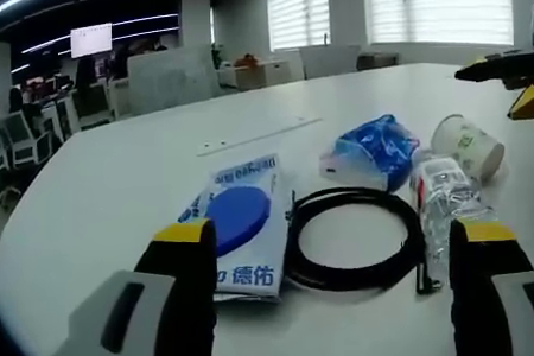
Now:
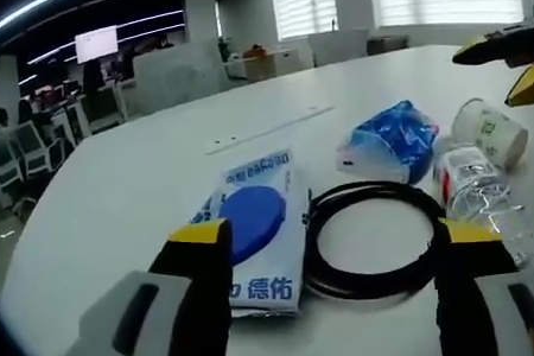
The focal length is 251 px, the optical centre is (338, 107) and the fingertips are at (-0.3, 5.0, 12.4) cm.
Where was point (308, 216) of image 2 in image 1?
[291, 213]
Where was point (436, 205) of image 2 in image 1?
[411, 211]
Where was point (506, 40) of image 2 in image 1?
[504, 62]
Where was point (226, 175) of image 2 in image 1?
[214, 175]
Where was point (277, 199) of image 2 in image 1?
[262, 199]
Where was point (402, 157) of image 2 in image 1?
[382, 166]
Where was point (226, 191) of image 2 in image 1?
[213, 191]
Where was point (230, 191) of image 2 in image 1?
[218, 191]
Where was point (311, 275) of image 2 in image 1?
[292, 269]
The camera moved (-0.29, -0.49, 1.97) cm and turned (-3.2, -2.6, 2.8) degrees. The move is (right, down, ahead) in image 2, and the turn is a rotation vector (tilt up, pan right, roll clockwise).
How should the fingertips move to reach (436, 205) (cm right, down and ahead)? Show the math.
Match in image 1: (411, 211)
Lens distortion: too large to triangulate
Estimated depth ≈ 19.9 cm
Right of the camera ≈ 8.6 cm
Down from the camera ≈ 8.8 cm
Offset = (right, down, depth) − fingertips = (8.6, 8.8, 19.9) − (-0.3, 5.0, 12.4) = (8.9, 3.8, 7.5) cm
Between the fingers? no
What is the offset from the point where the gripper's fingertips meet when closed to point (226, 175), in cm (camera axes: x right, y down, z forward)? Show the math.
Match in image 1: (214, 175)
Lens distortion: too large to triangulate
Estimated depth ≈ 29.3 cm
Right of the camera ≈ -14.6 cm
Down from the camera ≈ 8.7 cm
Offset = (right, down, depth) − fingertips = (-14.6, 8.7, 29.3) − (-0.3, 5.0, 12.4) = (-14.3, 3.7, 16.9) cm
Between the fingers? no
